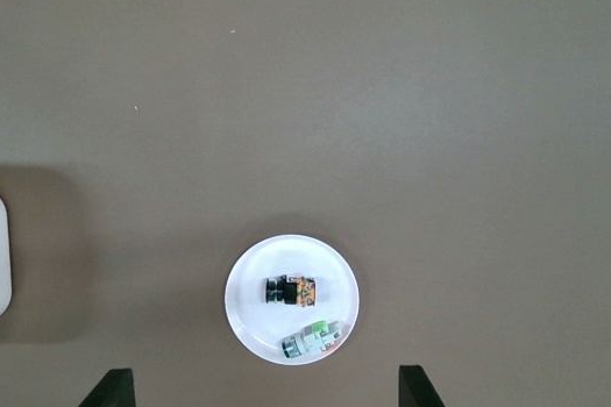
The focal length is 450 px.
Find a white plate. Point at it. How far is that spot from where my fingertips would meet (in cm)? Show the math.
Where the fingertips would meet: at (266, 376), depth ≈ 16.4 cm
White plate: at (261, 323), depth ≈ 63.5 cm
Ahead = object depth − fingertip depth = 63.5 − 16.4 = 47.1 cm
Right of the fingertips ≈ -3.8 cm
Down from the fingertips ≈ 9.8 cm
Distance = √(ahead² + right² + down²) = √(47.1² + (-3.8)² + 9.8²) = 48.3 cm
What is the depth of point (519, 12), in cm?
58.5
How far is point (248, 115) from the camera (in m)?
0.610
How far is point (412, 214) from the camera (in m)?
0.616
